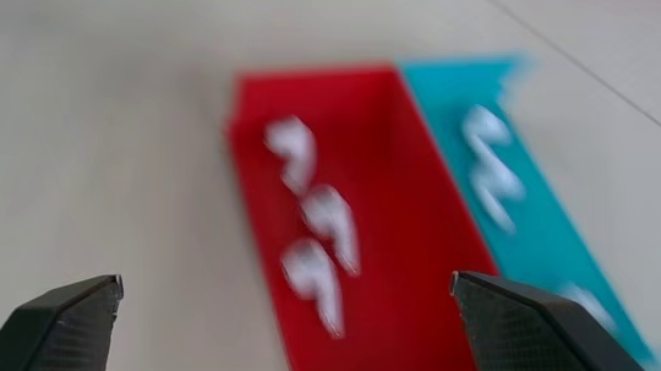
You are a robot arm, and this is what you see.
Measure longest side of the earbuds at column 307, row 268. ~4.5 cm
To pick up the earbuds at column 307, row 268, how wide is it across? ~1.8 cm
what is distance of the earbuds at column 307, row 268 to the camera ~22.1 cm
